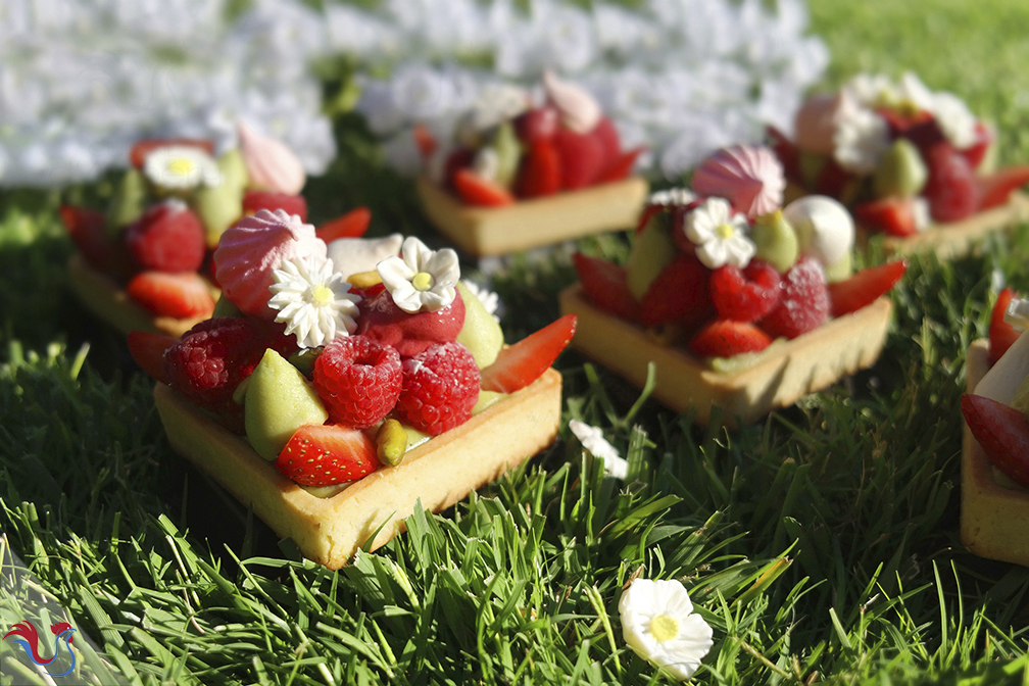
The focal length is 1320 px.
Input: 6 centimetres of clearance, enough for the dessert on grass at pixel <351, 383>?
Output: no
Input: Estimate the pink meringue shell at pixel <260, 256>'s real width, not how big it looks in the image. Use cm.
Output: 2.6 centimetres
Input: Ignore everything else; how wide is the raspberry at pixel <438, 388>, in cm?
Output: 1.9 centimetres
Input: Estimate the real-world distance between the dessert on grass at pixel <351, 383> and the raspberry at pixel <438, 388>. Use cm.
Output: 2.3 centimetres
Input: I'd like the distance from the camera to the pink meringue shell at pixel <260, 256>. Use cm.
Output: 31.8 centimetres
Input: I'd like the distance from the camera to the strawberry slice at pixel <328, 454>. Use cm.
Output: 30.2 centimetres
